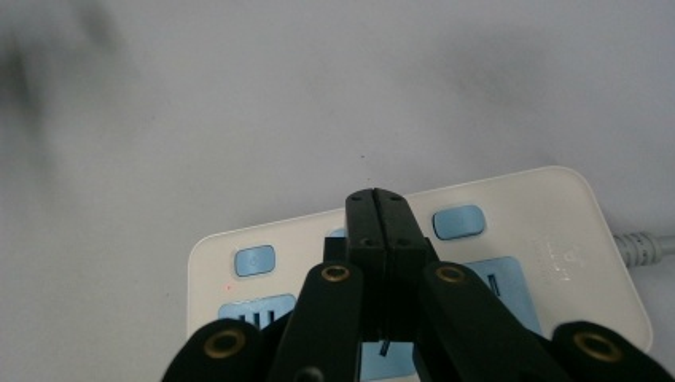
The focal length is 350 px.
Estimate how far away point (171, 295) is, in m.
0.18
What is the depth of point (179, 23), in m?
0.25
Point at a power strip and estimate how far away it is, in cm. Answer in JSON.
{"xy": [516, 225], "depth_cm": 12.8}
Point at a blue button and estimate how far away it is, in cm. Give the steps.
Pixel: (460, 220)
Opposite edges: (435, 226), (482, 218)
Apparent size = sqrt((482 - 435)^2 + (226 - 218)^2) = 48 px
Real size: about 1.8 cm
Distance from the camera = focal length * real size / apparent size = 350 * 1.8 / 48 = 13.1 cm
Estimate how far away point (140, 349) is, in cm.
17.5
